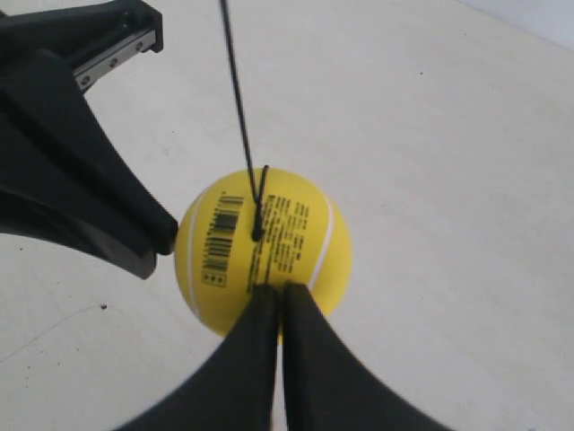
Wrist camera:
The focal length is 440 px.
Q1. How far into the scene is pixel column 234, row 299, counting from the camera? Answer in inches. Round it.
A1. around 5 in

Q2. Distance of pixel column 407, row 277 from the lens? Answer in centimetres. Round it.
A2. around 29 cm

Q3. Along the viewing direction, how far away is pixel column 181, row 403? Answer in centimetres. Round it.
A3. around 6 cm

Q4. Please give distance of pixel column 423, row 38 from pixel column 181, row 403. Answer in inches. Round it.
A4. around 19 in

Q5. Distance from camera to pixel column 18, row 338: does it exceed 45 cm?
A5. no

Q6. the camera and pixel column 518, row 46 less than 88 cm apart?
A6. yes

